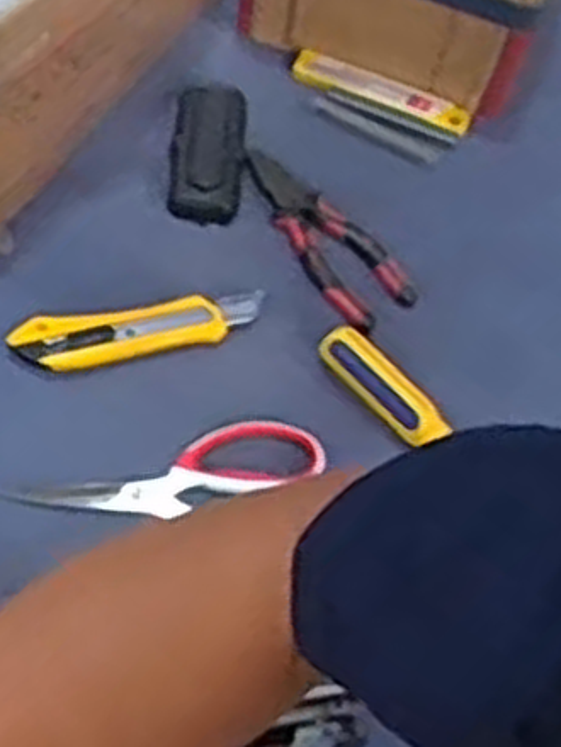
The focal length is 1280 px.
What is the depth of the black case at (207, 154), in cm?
91.8
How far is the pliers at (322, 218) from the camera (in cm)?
89.3
